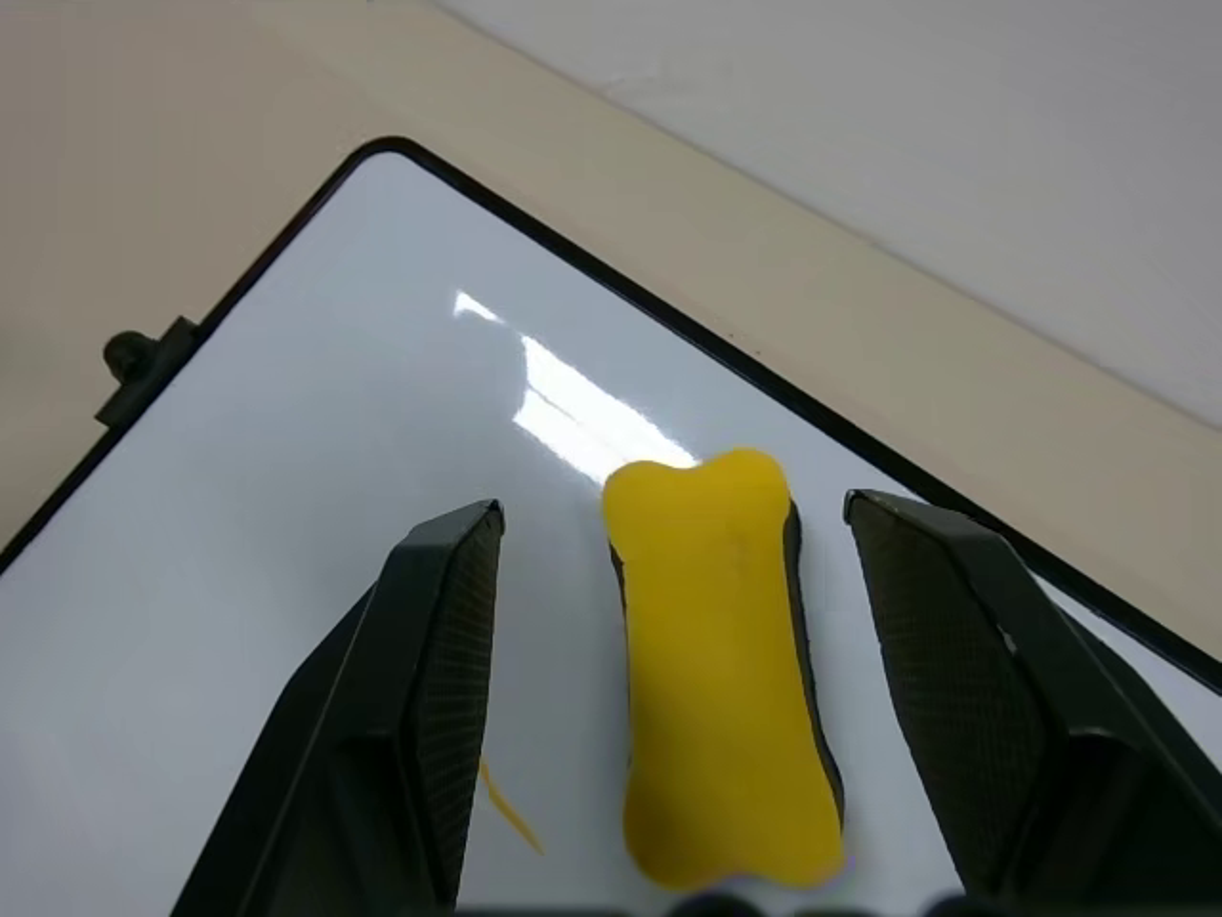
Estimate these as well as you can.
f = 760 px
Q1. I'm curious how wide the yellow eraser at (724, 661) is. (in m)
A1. 0.032 m

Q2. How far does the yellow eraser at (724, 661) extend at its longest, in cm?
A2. 7.2 cm

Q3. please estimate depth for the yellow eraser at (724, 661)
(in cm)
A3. 13.2 cm

